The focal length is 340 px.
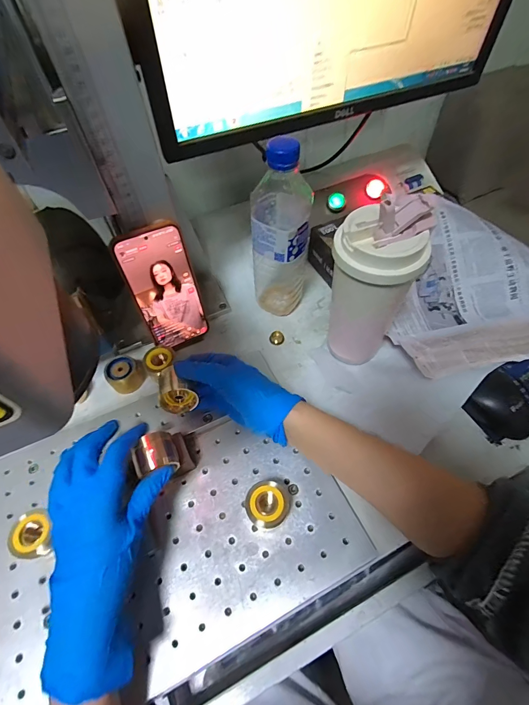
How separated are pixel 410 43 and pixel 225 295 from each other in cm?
37.4

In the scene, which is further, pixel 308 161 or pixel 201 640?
pixel 308 161

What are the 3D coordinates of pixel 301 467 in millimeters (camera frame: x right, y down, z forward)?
(40, 126, 372)

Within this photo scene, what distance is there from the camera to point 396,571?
362 mm

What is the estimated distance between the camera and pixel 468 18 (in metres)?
0.39

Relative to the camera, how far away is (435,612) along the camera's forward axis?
41.3 cm

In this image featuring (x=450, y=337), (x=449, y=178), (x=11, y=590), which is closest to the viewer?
(x=11, y=590)

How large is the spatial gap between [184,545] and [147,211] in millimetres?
342

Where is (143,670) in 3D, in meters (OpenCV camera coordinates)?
(-0.102, 0.267, 0.284)

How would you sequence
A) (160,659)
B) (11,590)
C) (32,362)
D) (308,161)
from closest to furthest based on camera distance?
1. (32,362)
2. (160,659)
3. (11,590)
4. (308,161)

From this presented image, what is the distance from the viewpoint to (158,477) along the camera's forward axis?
0.31 m

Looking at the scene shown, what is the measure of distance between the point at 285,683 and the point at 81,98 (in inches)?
25.80

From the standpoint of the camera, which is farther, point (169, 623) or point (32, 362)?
point (169, 623)

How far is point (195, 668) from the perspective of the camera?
28.4 cm

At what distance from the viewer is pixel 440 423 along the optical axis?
1.264 ft

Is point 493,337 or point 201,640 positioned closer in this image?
point 201,640

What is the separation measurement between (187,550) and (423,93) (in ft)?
2.04

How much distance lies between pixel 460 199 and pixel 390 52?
0.61 metres

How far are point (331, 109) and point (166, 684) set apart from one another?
0.59 metres

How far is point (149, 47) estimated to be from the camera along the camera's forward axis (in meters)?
0.29

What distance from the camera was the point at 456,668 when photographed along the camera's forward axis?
0.37m

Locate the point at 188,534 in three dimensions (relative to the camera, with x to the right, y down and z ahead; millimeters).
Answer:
(-76, 183, 341)

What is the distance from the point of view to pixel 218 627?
0.30 metres
